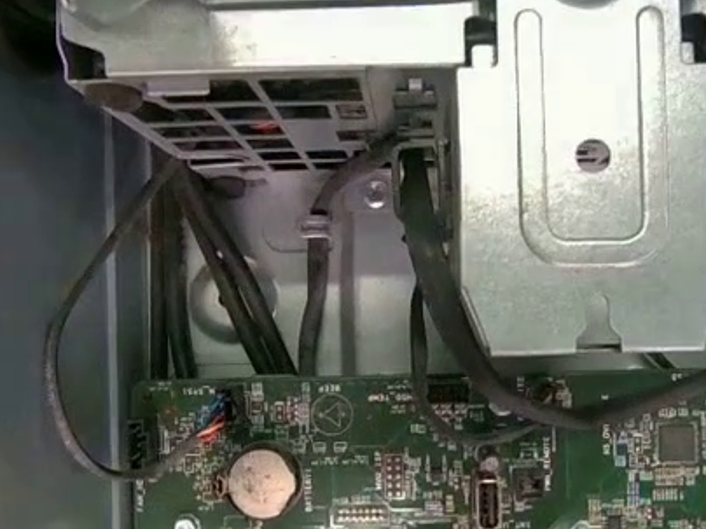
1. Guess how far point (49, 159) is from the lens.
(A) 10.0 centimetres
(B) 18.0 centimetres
B
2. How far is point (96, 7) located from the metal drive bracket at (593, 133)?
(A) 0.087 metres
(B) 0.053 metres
A
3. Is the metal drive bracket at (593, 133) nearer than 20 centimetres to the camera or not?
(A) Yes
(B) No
A
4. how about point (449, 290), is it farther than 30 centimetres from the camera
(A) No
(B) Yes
A
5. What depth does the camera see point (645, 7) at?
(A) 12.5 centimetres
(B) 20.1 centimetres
A
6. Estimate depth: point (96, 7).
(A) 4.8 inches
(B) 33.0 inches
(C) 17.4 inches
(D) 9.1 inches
A
